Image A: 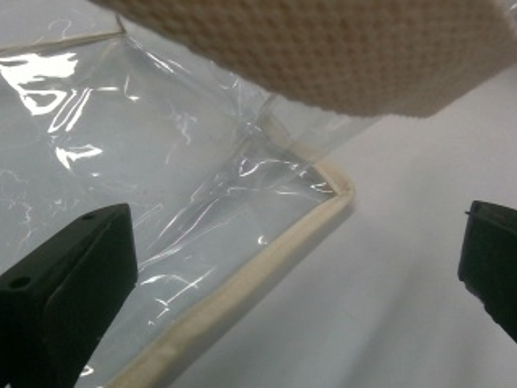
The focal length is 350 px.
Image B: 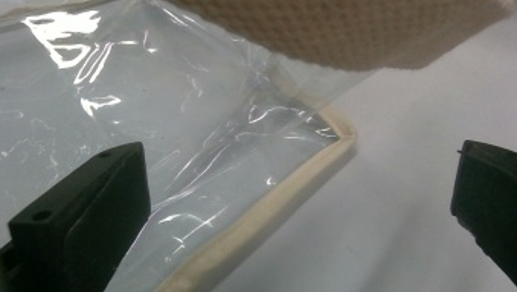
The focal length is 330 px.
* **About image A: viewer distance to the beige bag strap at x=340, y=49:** 46 millimeters.
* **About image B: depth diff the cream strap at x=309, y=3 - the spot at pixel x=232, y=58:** -188 millimeters.
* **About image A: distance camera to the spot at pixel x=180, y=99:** 233 millimeters.
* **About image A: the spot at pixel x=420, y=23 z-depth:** 46 millimeters.
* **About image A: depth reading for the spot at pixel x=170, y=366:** 118 millimeters.
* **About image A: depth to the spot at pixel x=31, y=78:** 232 millimeters.
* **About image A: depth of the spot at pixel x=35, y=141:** 192 millimeters.
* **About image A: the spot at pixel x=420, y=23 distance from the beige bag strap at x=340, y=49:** 12 millimeters.
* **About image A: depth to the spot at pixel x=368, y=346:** 134 millimeters.
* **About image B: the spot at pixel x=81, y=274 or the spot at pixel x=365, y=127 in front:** The spot at pixel x=81, y=274.
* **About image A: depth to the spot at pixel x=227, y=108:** 230 millimeters.
